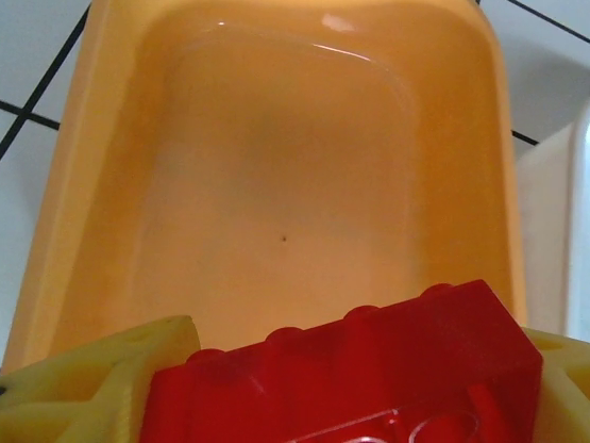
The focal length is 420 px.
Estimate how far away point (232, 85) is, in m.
0.212
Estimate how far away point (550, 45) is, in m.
0.289
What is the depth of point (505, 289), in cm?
15.9
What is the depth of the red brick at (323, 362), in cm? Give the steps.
Real span ≈ 5.3 cm
Edges: (186, 362), (541, 362)
Span in pixels = 541 - 186 = 355 px
Depth = focal length · real span / span in pixels = 420 · 5.3 / 355 = 6.3 cm
